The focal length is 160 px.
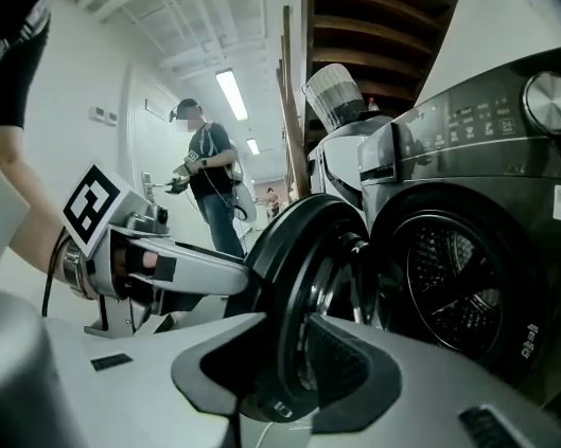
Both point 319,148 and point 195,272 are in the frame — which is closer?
point 195,272

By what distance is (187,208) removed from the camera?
5.392 feet

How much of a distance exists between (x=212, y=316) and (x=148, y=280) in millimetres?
1194

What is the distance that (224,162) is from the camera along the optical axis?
1161mm

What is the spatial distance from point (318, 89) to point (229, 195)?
39.79 inches

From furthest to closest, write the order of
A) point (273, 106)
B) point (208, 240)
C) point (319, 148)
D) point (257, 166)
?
1. point (257, 166)
2. point (273, 106)
3. point (208, 240)
4. point (319, 148)

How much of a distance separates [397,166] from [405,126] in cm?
8.6

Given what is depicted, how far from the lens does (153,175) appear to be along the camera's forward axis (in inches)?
45.09

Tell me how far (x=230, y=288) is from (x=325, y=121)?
1.231 metres

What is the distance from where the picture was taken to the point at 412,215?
276 mm

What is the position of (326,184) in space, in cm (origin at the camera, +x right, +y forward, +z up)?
(27.7, 95.4, 24.5)

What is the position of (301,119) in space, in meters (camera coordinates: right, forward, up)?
(0.204, 1.521, 1.099)

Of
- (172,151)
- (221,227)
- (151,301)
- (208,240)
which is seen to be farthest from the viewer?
(208,240)

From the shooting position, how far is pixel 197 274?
0.115 metres

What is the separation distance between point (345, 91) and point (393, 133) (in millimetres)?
857

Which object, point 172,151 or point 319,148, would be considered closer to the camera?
point 319,148

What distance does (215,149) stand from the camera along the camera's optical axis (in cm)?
111.0

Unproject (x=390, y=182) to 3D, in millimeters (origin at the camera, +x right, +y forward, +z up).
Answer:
(253, 320, 101)

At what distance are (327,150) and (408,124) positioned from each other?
69.8 cm

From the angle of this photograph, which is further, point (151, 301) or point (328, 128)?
point (328, 128)

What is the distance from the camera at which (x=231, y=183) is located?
50.55 inches

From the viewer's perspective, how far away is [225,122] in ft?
9.551

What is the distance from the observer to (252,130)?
11.522 feet
